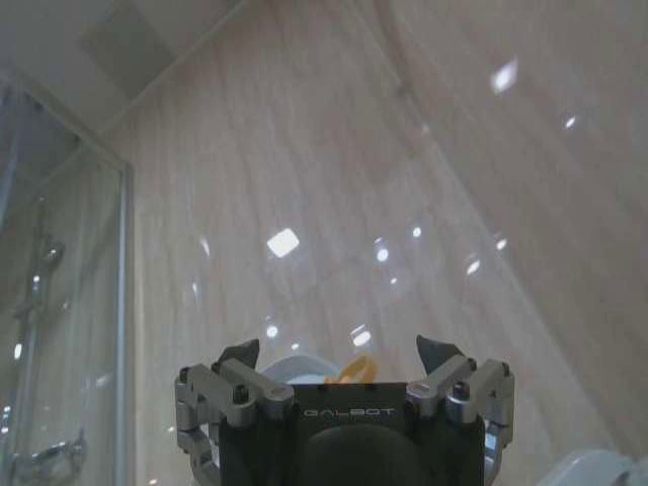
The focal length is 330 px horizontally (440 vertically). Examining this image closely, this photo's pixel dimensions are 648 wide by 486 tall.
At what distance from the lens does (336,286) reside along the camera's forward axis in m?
0.876

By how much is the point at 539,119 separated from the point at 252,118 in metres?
1.031

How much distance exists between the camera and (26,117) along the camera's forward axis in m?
1.095

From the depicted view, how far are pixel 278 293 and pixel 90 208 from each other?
2.776 ft

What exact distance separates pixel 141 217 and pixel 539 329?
1.348 metres

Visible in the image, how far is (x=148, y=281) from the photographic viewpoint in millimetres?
1152

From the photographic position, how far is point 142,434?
2.932ft

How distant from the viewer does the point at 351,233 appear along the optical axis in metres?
0.918

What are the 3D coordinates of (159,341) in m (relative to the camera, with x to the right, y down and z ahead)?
(-0.510, 0.215, 1.021)

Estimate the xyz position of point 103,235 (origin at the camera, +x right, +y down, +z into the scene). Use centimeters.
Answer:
(-80.4, -3.9, 120.2)

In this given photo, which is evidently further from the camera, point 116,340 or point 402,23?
point 116,340

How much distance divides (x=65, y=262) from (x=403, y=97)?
1.228 metres

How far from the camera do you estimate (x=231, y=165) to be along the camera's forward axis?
1.206 metres

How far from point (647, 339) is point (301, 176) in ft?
2.805

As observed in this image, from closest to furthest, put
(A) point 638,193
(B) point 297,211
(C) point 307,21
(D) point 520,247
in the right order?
(A) point 638,193
(D) point 520,247
(B) point 297,211
(C) point 307,21

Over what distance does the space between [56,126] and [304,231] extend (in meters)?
0.963

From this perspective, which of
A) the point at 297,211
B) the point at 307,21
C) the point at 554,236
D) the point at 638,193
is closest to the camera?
the point at 638,193

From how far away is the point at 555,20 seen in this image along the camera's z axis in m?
0.330

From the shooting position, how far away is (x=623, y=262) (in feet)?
1.203

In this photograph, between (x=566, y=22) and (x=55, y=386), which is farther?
(x=55, y=386)

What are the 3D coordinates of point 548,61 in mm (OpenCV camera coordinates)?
(250, -157, 362)

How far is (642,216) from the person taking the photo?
31.8cm

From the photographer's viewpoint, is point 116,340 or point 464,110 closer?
point 464,110
